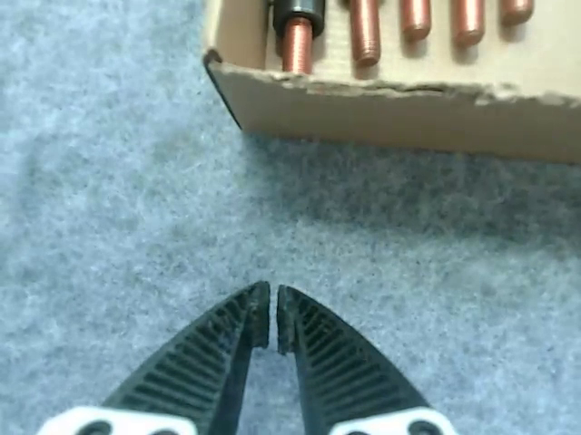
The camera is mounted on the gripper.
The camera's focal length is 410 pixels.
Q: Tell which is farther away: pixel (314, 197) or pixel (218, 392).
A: pixel (314, 197)
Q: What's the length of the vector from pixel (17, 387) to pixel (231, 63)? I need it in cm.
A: approx. 12.5 centimeters
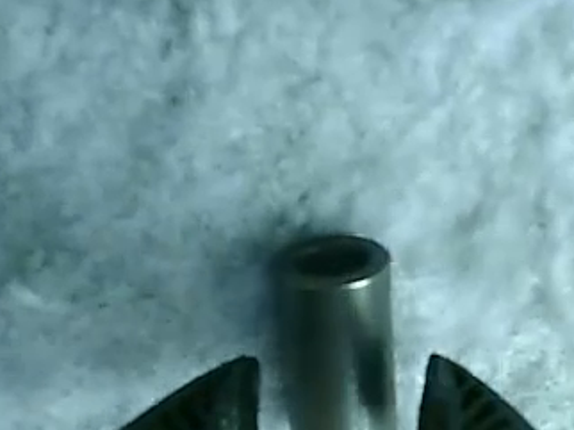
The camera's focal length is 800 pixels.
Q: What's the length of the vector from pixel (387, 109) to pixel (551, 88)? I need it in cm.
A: approx. 2.7 centimeters
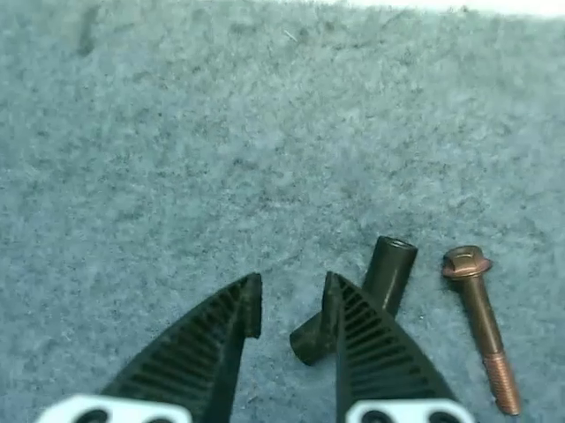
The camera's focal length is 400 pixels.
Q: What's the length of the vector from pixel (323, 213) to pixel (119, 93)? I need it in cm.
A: approx. 12.6 centimeters
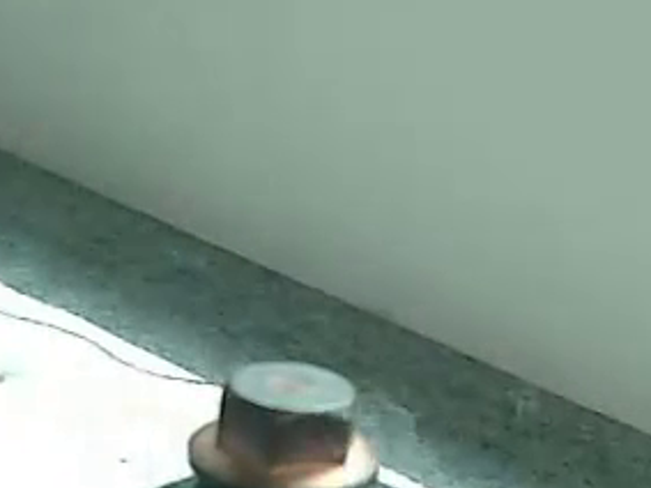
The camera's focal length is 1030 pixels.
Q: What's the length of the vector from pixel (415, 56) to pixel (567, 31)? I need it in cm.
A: approx. 7.1 centimeters
